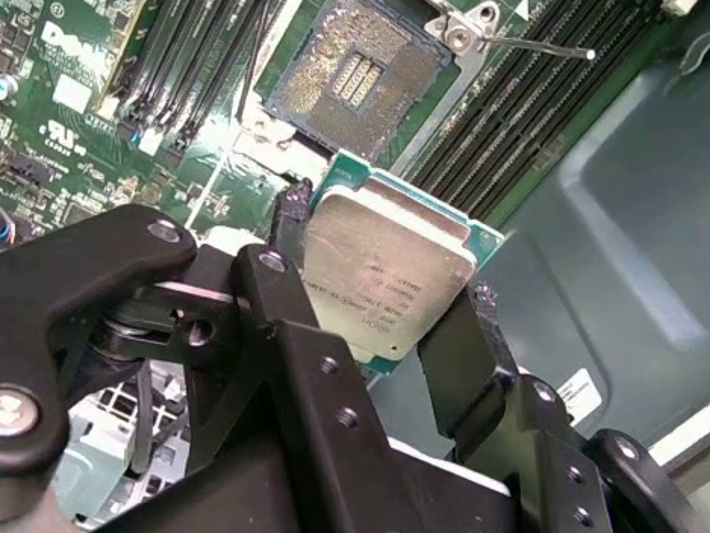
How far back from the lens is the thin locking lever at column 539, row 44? Maybe 0.189 m.
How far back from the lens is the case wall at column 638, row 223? Maybe 0.205 m.
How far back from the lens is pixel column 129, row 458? Maybe 0.243 m.
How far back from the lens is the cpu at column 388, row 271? Maybe 0.147 m.
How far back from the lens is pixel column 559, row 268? Maybe 0.226 m.
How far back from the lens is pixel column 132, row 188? Maybe 0.264 m.
